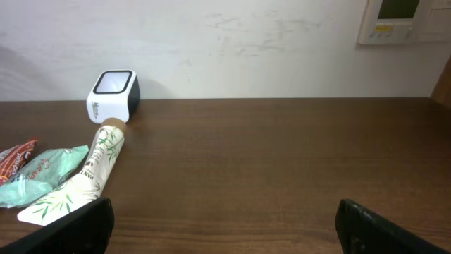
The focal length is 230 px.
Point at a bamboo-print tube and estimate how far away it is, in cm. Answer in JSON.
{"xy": [80, 190], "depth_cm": 28.9}
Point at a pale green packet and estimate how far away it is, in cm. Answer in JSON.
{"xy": [47, 170], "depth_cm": 31.6}
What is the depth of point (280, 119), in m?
0.52
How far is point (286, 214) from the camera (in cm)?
29.6
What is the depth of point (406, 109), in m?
0.56
